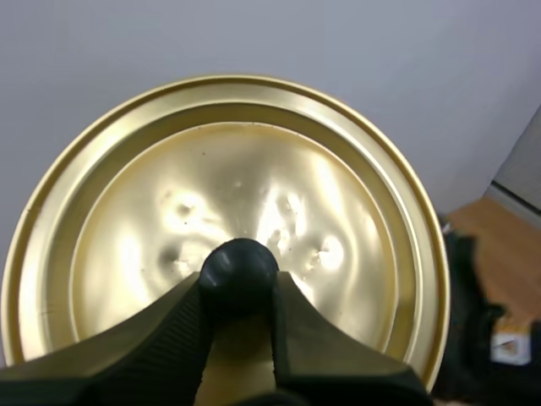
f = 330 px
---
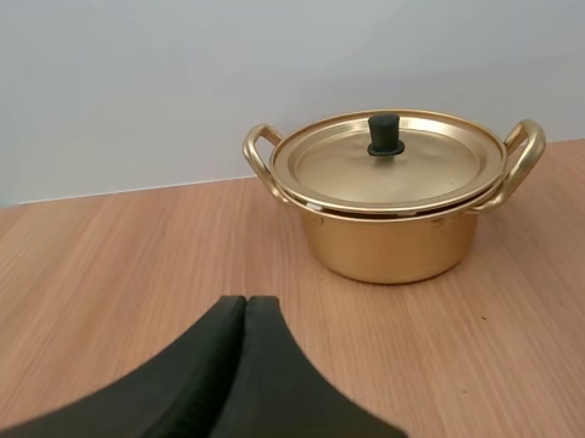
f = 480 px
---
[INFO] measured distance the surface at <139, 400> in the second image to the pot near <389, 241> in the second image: 24.5 cm
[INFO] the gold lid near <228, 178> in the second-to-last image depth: 14.4 cm
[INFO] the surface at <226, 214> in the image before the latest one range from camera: 14.1 cm
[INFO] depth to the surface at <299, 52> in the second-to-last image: 27.9 cm
